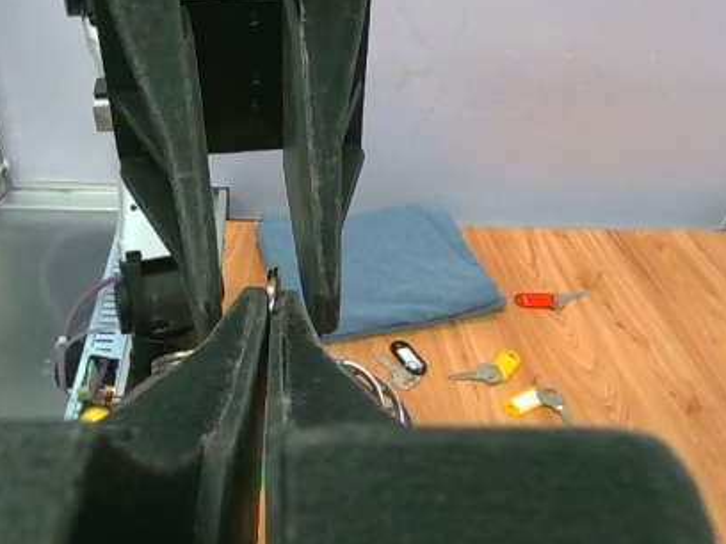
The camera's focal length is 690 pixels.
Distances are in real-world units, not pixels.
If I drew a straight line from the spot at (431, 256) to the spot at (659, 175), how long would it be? 14.7 inches
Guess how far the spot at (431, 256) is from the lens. 32.1 inches
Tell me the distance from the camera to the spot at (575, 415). 27.1 inches
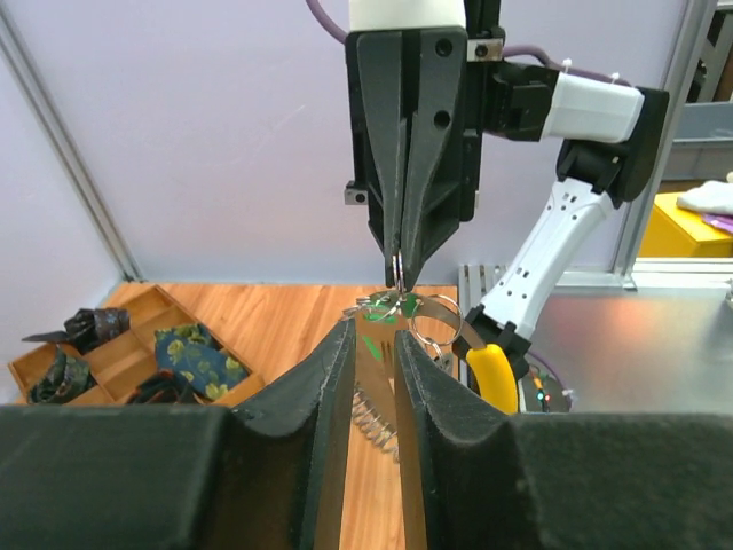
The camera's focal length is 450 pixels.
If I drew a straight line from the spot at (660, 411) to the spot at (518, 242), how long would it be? 14.7 inches
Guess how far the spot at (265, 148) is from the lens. 31.1 inches
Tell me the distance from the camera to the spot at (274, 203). 33.6 inches
